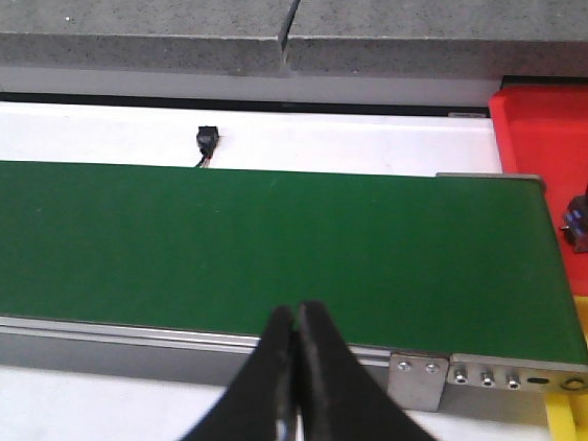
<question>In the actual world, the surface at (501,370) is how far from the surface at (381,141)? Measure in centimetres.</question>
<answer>Measured point to point, the surface at (501,370) and the surface at (381,141) are 29.6 cm apart.</answer>
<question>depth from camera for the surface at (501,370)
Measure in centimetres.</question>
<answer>The camera sees the surface at (501,370) at a depth of 29.2 cm.</answer>
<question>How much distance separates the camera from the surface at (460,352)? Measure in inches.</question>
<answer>The surface at (460,352) has a depth from the camera of 11.7 in.</answer>
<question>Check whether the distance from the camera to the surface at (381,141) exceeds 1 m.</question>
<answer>no</answer>
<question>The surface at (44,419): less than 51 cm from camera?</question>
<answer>yes</answer>
